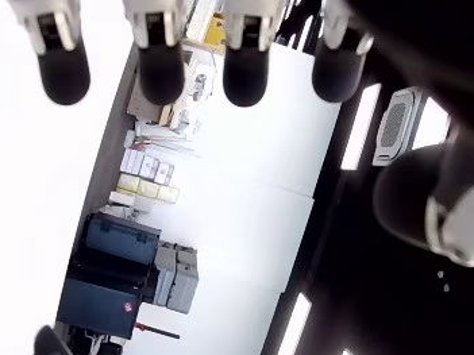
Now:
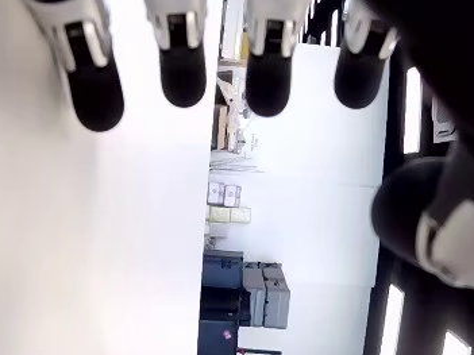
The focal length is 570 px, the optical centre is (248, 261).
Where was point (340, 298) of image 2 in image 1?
[248, 296]
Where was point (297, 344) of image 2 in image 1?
[198, 332]
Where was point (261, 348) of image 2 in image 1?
[160, 328]
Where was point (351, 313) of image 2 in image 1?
[256, 313]
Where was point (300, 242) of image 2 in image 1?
[220, 233]
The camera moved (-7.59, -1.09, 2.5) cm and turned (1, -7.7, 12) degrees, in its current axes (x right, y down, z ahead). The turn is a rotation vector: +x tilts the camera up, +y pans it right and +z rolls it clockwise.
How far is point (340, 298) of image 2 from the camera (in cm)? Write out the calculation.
Match in image 1: (248, 296)
Lens distortion: small
Without the rotation = (248, 296) rotated by (-1, 7.7, -12) degrees = (333, 297)
Shift in x = 333 - 340 = -7 px, too small to triangulate
Estimated depth ≈ 486.4 cm
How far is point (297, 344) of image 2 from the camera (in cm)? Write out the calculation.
Match in image 1: (198, 332)
Lens distortion: small
Without the rotation = (198, 332) rotated by (-1, 7.7, -12) degrees = (291, 343)
Shift in x = 291 - 297 = -6 px, too small to triangulate
Estimated depth ≈ 492.4 cm
